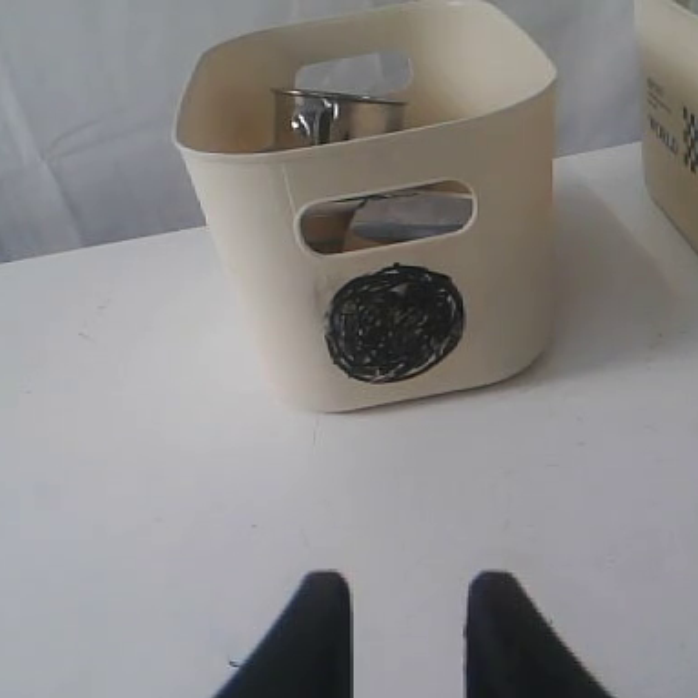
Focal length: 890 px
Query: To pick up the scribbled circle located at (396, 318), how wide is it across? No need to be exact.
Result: about 7 centimetres
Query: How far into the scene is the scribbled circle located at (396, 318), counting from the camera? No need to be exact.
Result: about 43 centimetres
